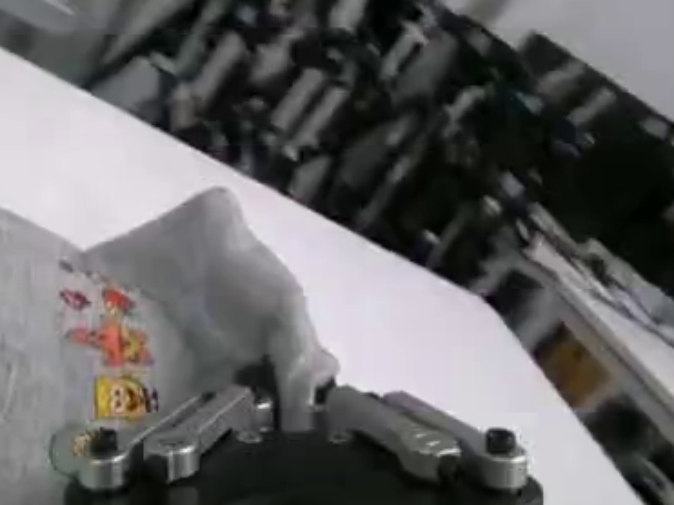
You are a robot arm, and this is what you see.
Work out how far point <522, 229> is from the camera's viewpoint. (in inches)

55.7

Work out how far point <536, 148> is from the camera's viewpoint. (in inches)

60.0

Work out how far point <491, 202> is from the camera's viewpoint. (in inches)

57.2

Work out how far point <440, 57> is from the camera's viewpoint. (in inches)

52.7

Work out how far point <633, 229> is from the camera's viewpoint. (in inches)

71.9

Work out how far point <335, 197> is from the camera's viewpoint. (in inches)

55.9

